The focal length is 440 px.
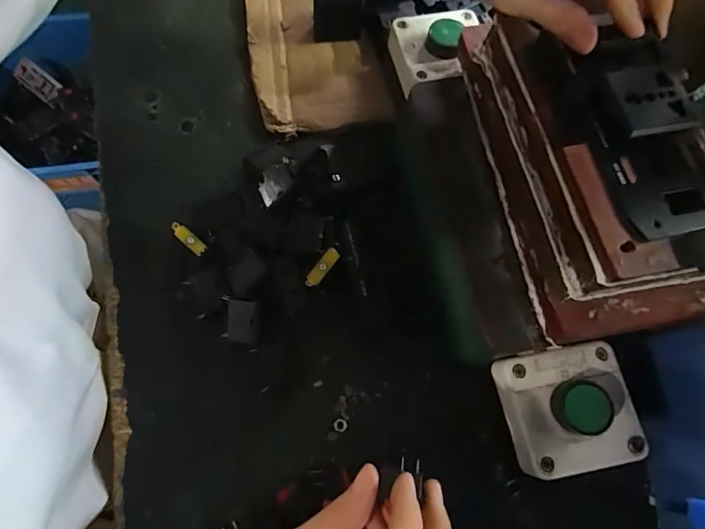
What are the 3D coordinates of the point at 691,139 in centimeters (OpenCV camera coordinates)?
(17.9, -6.6, 24.9)

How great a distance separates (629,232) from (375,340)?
16.6cm

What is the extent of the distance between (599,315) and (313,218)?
7.40 inches

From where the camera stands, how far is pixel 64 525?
0.721 ft

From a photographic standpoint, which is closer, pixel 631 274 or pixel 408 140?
pixel 631 274

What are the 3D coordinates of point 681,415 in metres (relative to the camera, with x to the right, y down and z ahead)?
(0.197, 0.091, 0.281)

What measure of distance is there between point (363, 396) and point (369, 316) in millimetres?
56

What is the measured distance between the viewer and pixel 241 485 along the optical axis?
0.279 meters

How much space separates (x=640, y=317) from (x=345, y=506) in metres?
0.188

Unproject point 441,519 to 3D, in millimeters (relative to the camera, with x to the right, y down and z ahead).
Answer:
(38, 112, 196)

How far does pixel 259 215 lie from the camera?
0.326 m

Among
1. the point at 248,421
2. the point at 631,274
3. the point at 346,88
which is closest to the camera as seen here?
the point at 631,274

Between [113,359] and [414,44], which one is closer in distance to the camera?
[113,359]

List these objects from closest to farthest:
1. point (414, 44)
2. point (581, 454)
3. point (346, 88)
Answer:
point (581, 454) < point (414, 44) < point (346, 88)

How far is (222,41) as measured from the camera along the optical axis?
0.399m

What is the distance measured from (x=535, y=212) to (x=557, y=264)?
0.034 meters

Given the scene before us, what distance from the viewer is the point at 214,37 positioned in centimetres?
40.0

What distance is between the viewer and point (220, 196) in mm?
337

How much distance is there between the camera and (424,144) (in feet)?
1.026

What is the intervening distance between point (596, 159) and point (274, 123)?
0.778 ft

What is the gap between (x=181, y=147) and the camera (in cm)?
35.8

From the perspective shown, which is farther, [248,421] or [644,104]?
[248,421]

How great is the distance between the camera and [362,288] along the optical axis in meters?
0.324
